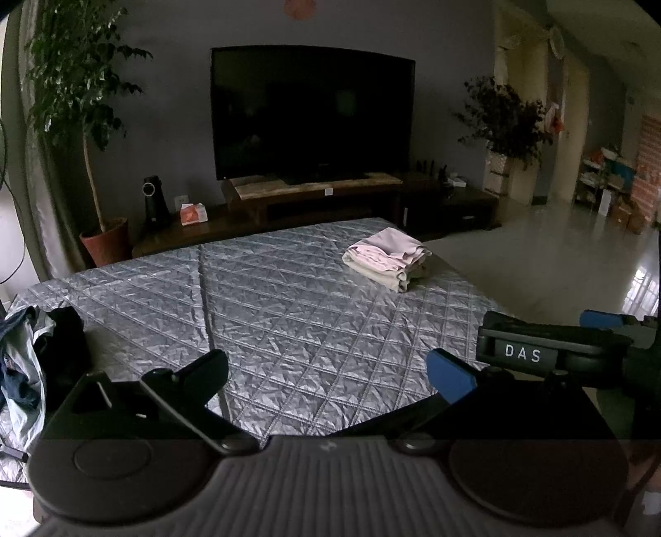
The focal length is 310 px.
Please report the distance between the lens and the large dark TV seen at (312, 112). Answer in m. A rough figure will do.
1.4 m
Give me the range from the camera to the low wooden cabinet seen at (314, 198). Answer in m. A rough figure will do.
1.5 m
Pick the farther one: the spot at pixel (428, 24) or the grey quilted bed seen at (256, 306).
the spot at pixel (428, 24)
